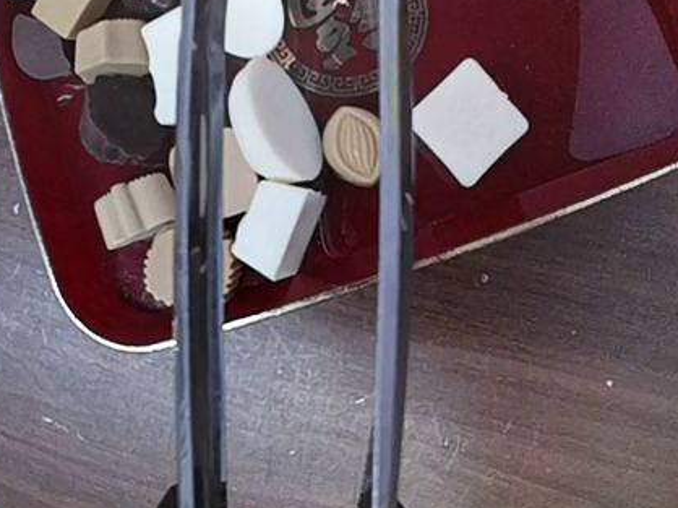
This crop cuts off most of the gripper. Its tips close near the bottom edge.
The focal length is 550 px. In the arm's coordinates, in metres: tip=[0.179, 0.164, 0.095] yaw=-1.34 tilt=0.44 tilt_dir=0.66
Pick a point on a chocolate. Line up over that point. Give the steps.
Chocolate: at (120, 133)
Going straight down, the gripper lands at: (330, 370)
Offset right in the image ≈ -0.060 m
Offset up in the image ≈ 0.079 m
Image right, in the arm's axes = (cos(yaw), sin(yaw)) = (cos(-1.34), sin(-1.34)) = (0.229, -0.973)
Image up, in the arm's axes = (-sin(yaw), cos(yaw)) = (0.973, 0.229)
Move = offset right × image right + offset up × image up = -0.060 × (0.229, -0.973) + 0.079 × (0.973, 0.229) = (0.063, 0.076) m
New position = tip + move = (0.179, 0.164) + (0.063, 0.076) = (0.242, 0.240) m
Distance to move = √(0.063² + 0.076²) = 0.099 m
Lined up before moving (within 0.02 m)? 0.099 ≥ 0.02, so no
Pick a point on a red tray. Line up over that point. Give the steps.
Red tray: at (599, 28)
Going straight down, the gripper lands at: (330, 370)
Offset right in the image ≈ 0.094 m
Offset up in the image ≈ 0.112 m
Image right, in the arm's axes = (cos(yaw), sin(yaw)) = (cos(-1.34), sin(-1.34)) = (0.229, -0.973)
Image up, in the arm's axes = (-sin(yaw), cos(yaw)) = (0.973, 0.229)
Move = offset right × image right + offset up × image up = 0.094 × (0.229, -0.973) + 0.112 × (0.973, 0.229) = (0.131, -0.066) m
New position = tip + move = (0.179, 0.164) + (0.131, -0.066) = (0.310, 0.098) m
Distance to move = √(0.131² + (-0.066)²) = 0.147 m
Lined up before moving (within 0.02 m)? 0.147 ≥ 0.02, so no
